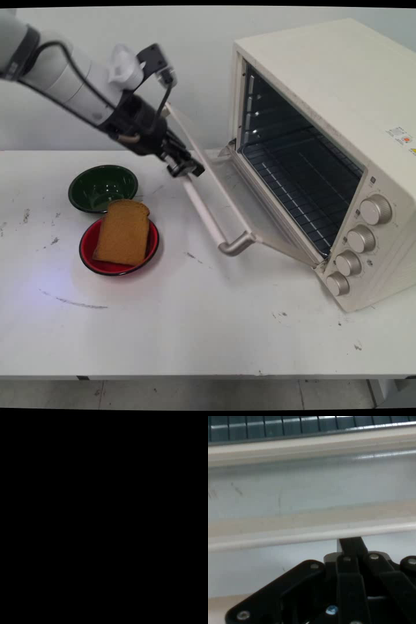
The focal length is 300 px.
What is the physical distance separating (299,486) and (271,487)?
0.038m

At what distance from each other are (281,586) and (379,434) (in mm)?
347

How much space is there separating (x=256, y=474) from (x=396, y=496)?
186mm

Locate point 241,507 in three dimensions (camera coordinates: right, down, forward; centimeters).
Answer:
(-9.3, -1.6, 39.3)

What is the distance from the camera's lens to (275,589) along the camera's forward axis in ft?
0.409

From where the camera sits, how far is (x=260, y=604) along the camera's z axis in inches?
4.50

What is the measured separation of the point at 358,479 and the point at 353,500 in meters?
0.031

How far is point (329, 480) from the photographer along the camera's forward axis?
1.324 ft

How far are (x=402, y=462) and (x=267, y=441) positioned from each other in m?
0.187

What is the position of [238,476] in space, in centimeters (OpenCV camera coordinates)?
(-10.0, -5.9, 40.7)

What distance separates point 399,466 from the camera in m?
0.411

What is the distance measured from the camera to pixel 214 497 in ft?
1.301

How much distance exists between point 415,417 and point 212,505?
31.5cm

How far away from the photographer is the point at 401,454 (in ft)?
1.371

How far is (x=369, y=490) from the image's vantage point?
1.310ft

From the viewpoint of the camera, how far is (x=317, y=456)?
1.363 feet

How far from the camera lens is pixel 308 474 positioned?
0.407m

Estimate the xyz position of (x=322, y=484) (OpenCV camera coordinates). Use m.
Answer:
(0.014, -0.048, 0.402)
